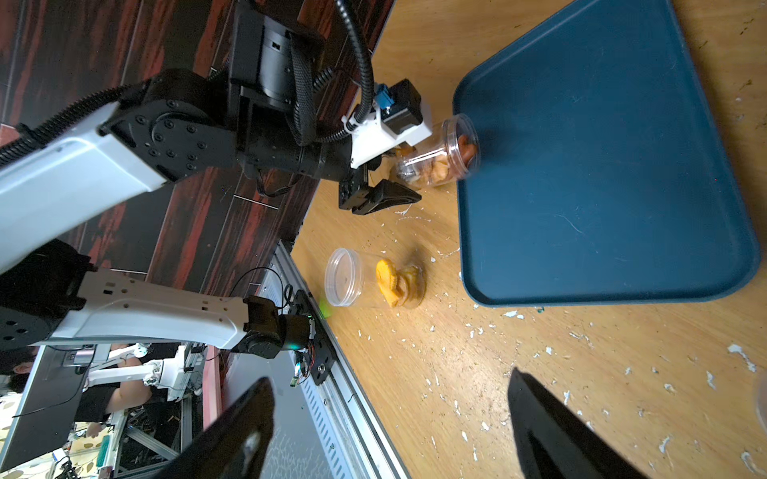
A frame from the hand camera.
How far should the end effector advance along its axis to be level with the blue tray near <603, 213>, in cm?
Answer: That'd be 16.9 cm.
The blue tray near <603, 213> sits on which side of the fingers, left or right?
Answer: Right.
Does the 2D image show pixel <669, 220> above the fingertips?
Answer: Yes.
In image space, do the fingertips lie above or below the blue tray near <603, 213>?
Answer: The fingertips appear below the blue tray near <603, 213> in the camera image.
